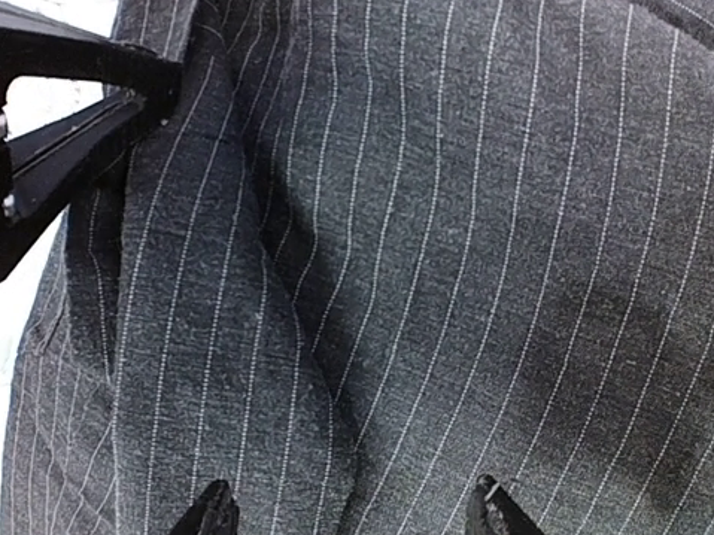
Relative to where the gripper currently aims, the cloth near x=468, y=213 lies 3.2 cm to the right and 3.8 cm up.
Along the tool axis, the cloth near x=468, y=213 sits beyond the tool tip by 6.0 cm.
